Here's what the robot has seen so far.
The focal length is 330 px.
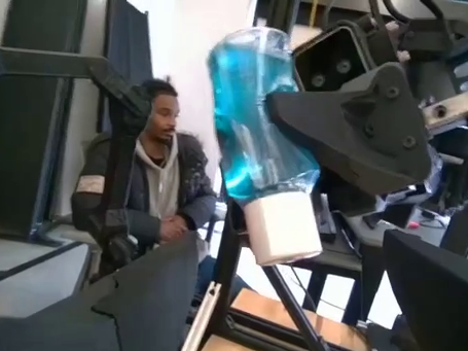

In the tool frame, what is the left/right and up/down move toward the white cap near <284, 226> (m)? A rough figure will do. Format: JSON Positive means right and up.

{"right_m": 0.00, "up_m": 0.01}

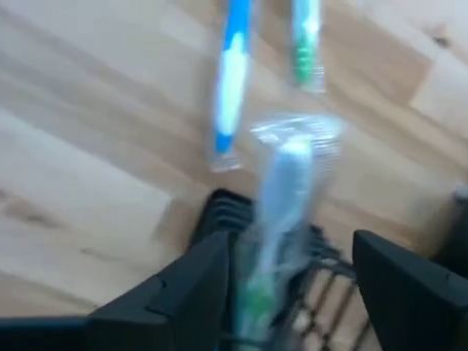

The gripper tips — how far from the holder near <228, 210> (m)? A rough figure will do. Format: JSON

{"result_m": 0.11}

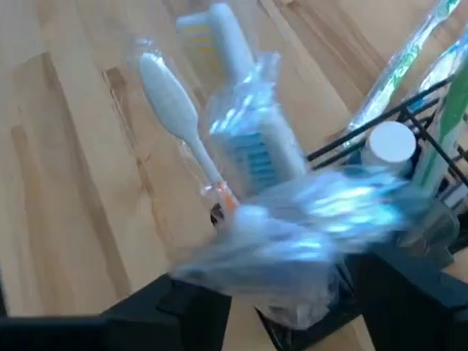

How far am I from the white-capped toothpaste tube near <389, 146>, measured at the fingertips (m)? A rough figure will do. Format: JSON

{"result_m": 0.08}

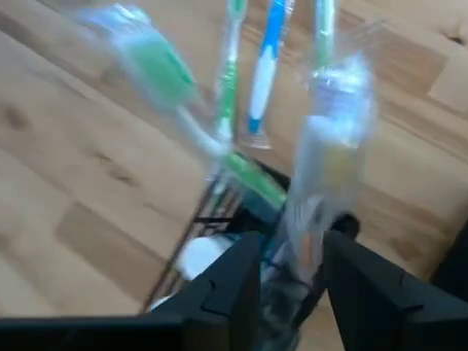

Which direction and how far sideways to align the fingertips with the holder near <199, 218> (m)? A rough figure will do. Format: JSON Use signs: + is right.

{"right_m": -0.06}

